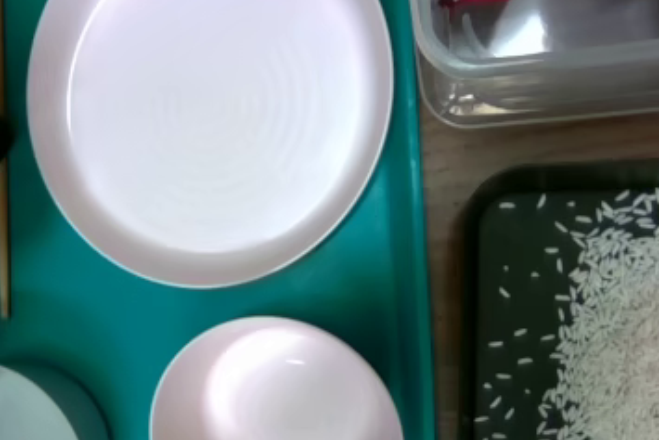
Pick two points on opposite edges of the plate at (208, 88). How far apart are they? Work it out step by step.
Real size ≈ 18.1 cm
Edge pixels: (30, 133), (385, 133)
Size in pixels = 385 - 30 = 355 px
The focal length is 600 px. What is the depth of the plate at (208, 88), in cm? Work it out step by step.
Depth = focal length * real size / size in pixels = 600 * 18.1 / 355 = 30.6 cm
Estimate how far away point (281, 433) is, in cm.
31.1
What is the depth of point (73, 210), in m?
0.32
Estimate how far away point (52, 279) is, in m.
0.35
